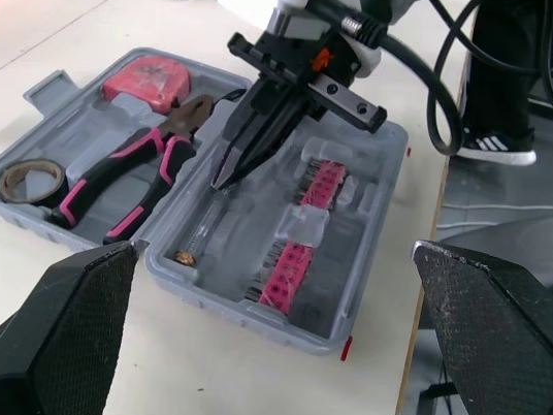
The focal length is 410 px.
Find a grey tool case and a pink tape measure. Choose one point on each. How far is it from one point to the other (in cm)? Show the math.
Grey tool case: at (362, 276), depth ≈ 23.0 cm
Pink tape measure: at (149, 76), depth ≈ 32.9 cm
Gap in the image plane ≈ 20.7 cm
Depth gap = 32.9 − 23.0 = 9.9 cm
Total distance = √(gap in the image plane² + depth gap²) = √(20.7² + 9.9²) = 22.9 cm
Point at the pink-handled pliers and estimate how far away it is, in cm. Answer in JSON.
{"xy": [131, 161], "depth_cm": 28.2}
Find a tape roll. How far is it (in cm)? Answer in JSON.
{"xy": [25, 179], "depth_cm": 26.9}
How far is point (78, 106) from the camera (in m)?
0.310
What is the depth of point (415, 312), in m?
0.237
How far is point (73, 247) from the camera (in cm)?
23.7
